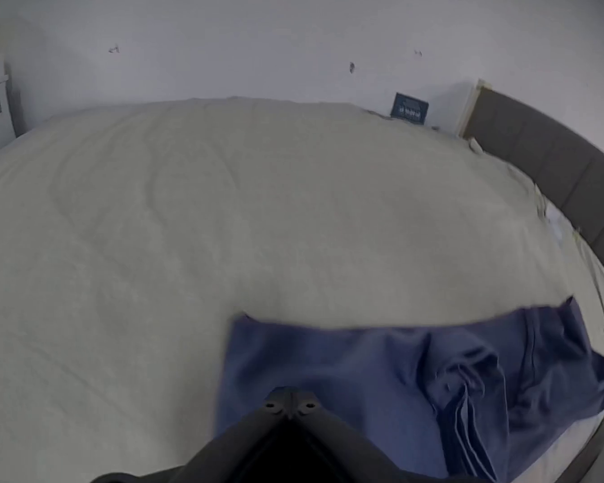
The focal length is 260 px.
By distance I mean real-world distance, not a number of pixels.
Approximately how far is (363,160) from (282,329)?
378 mm

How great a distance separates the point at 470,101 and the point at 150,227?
54.28 inches

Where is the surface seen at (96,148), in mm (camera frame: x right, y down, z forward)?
(-412, -208, 391)

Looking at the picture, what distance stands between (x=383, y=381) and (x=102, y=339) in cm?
21.3

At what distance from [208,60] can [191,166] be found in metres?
0.805

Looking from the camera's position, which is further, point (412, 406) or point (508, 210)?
point (508, 210)

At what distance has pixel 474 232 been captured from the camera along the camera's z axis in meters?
0.347

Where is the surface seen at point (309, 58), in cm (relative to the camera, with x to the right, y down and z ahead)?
(3.8, -74.2, 86.9)

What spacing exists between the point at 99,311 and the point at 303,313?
17.0 centimetres

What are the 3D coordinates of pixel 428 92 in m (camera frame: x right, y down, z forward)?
(0.584, -0.711, 0.981)

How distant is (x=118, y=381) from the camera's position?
0.124m

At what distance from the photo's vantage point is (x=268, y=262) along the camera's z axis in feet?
0.758

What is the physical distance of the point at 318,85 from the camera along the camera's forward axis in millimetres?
948

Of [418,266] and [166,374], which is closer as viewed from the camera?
[166,374]

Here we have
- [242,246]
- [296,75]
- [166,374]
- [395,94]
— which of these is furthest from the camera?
[395,94]

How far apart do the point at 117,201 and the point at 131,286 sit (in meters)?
0.151

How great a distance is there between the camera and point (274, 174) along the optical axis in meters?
0.356

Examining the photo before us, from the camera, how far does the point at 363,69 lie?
91.4 cm

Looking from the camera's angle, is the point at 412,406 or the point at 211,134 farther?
the point at 211,134

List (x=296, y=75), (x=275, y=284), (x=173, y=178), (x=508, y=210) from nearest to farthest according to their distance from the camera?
1. (x=275, y=284)
2. (x=173, y=178)
3. (x=508, y=210)
4. (x=296, y=75)

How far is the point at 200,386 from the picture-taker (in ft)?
0.448

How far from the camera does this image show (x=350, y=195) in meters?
0.348

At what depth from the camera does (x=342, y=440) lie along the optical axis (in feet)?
0.200
